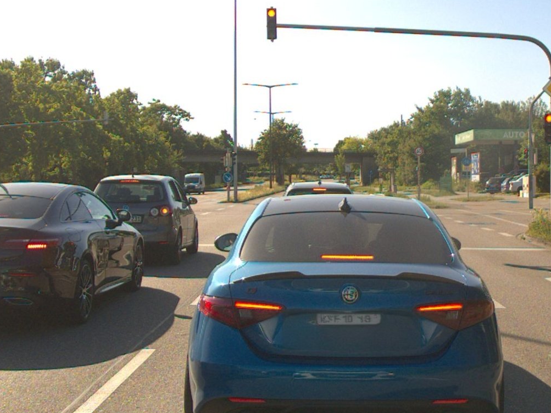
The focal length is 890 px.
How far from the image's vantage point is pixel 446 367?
450cm

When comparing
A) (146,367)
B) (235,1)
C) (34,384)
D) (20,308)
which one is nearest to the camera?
(34,384)

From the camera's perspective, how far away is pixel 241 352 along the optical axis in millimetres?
4572

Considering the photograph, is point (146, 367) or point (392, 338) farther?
point (146, 367)

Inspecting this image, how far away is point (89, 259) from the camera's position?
9976 millimetres

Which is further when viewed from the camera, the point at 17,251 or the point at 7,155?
the point at 7,155

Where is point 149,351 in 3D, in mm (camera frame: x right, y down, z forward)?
(-1121, 1231, 8069)

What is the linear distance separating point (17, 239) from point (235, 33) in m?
54.1

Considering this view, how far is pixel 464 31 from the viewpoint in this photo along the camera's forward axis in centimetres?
2431

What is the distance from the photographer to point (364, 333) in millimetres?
4582

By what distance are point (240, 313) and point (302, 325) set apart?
1.10 feet

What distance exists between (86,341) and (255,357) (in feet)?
14.5

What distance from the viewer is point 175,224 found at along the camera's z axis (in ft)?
52.7

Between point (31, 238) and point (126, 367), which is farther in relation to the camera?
point (31, 238)

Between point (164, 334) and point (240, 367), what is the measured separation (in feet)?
14.9

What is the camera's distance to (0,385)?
6.85 meters

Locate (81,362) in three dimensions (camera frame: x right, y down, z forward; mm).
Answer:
(-1634, 1254, 7674)

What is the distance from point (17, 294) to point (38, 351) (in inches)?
27.1

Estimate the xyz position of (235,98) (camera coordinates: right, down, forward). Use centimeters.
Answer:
(-270, -717, 6157)

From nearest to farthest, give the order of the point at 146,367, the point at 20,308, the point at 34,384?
the point at 34,384, the point at 146,367, the point at 20,308

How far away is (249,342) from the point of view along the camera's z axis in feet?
15.2

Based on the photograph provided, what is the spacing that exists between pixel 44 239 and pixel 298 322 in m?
4.99

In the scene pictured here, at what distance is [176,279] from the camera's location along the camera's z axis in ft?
45.6
